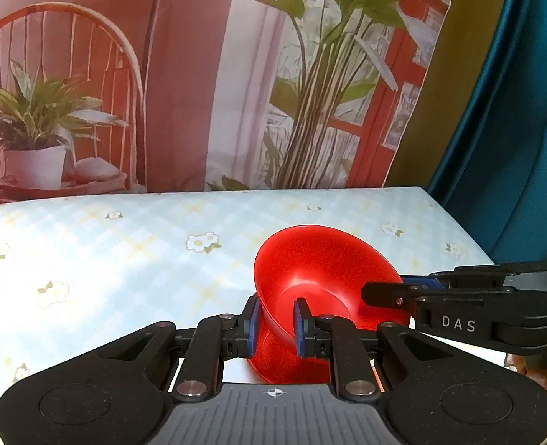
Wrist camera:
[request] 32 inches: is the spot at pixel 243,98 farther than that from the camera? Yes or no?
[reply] No
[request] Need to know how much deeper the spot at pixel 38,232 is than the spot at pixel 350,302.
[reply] The spot at pixel 38,232 is 3.3 inches farther back.
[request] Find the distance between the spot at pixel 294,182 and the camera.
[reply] About 23.0 inches.
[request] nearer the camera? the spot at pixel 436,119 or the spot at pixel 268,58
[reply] I'd say the spot at pixel 268,58.
